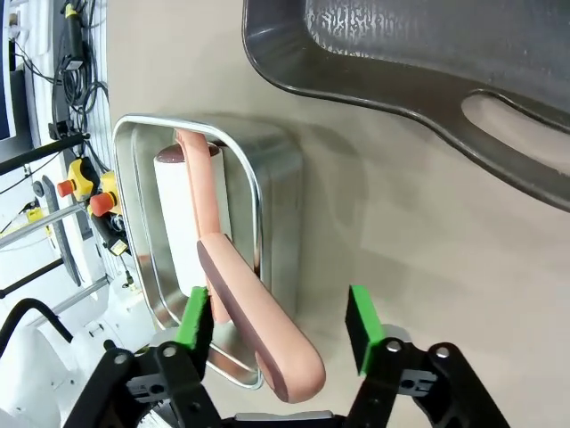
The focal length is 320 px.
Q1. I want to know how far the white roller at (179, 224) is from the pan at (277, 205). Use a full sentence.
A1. Measured point to point, the white roller at (179, 224) and the pan at (277, 205) are 75 mm apart.

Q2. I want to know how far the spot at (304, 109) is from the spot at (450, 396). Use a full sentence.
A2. Measured point to point, the spot at (304, 109) and the spot at (450, 396) are 148 mm apart.

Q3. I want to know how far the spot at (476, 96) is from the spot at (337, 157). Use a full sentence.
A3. Measured point to point, the spot at (476, 96) and the spot at (337, 157) are 78 mm apart.

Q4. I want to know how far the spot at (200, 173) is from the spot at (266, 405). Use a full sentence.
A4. Measured point to point, the spot at (200, 173) and the spot at (266, 405) are 282 mm apart.

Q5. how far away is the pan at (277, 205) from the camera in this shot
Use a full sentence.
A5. The pan at (277, 205) is at a depth of 153 mm.

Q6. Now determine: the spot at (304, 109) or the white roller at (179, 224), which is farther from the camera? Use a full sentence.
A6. Of the spot at (304, 109) and the white roller at (179, 224), the one sitting further away is the white roller at (179, 224).

